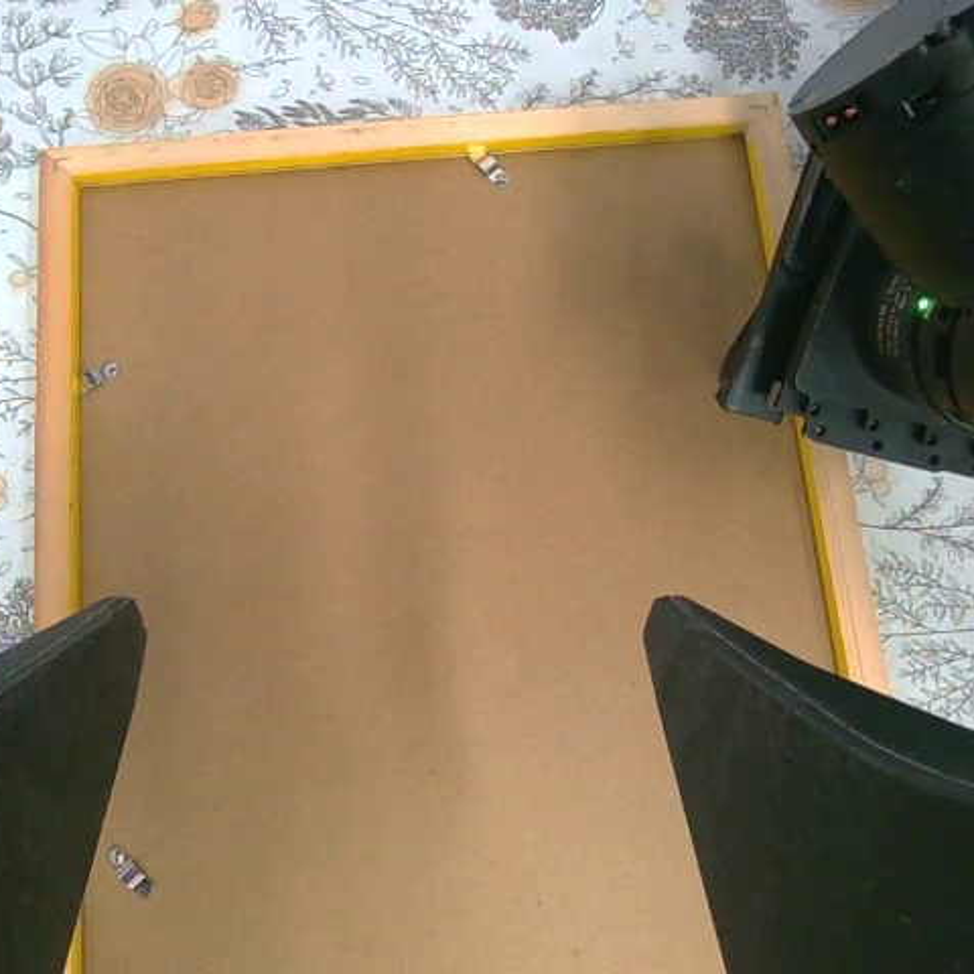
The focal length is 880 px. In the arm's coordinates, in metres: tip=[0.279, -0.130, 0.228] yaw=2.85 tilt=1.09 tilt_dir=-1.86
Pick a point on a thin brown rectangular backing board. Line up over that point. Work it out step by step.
Thin brown rectangular backing board: pixel (416, 457)
Where the gripper would land: (404, 657)
Gap right in the picture ≈ 0.005 m
Gap up in the picture ≈ 0.085 m
Picture right, in the arm's axes = (cos(yaw), sin(yaw)) = (cos(2.85), sin(2.85)) = (-0.958, 0.287)
Picture up, in the arm's axes = (-sin(yaw), cos(yaw)) = (-0.287, -0.958)
Move = gap right · picture right + gap up · picture up = 0.005 · (-0.958, 0.287) + 0.085 · (-0.287, -0.958) = (-0.029, -0.080) m
Goal = tip + move = (0.279, -0.130) + (-0.029, -0.080) = (0.250, -0.210) m
Length of the move = √((-0.029)² + (-0.080)²) = 0.085 m
Lined up before the move (within 0.02 m)? 0.085 ≥ 0.02, so no
